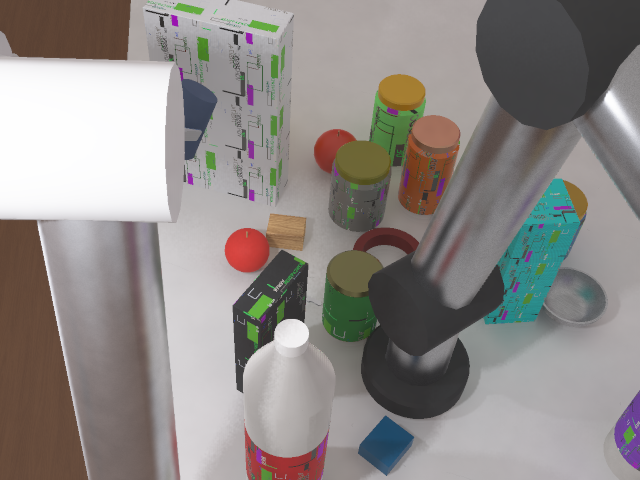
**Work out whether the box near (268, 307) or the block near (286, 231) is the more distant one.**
The block.

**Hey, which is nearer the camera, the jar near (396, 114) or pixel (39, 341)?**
The jar near (396, 114).

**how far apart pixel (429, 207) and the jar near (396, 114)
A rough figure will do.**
15 centimetres.

